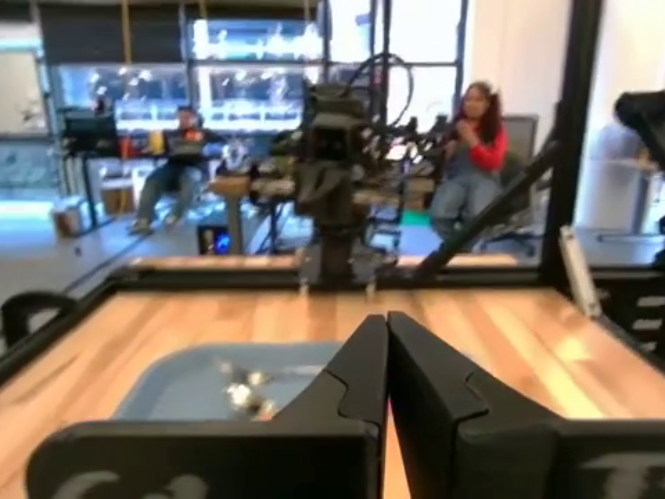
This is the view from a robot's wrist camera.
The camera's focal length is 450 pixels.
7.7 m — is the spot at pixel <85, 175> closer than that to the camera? Yes
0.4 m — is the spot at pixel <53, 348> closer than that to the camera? No
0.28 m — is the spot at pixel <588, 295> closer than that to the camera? No
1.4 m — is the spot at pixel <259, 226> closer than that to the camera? No
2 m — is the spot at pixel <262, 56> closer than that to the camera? No
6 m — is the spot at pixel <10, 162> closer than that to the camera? Yes
